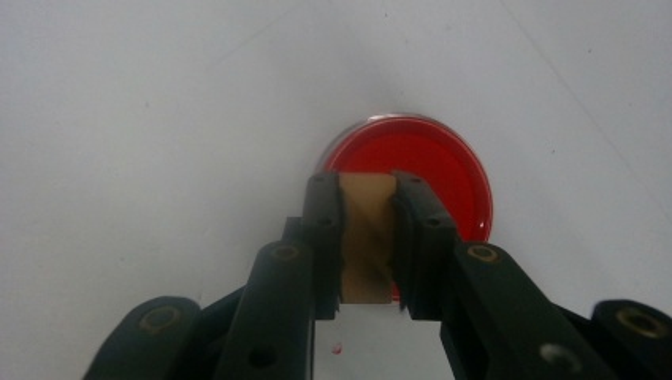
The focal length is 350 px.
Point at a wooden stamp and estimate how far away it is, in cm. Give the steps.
Location: (365, 238)
Edges: (368, 173), (368, 303)
Size in the image = 303 − 173 = 130 px
True size ≈ 4.0 cm
Depth = focal length × true size ÷ size in the image = 350 × 4.0 ÷ 130 = 10.8 cm
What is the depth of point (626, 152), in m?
0.180
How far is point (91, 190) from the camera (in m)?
0.135
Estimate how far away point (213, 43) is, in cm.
14.7
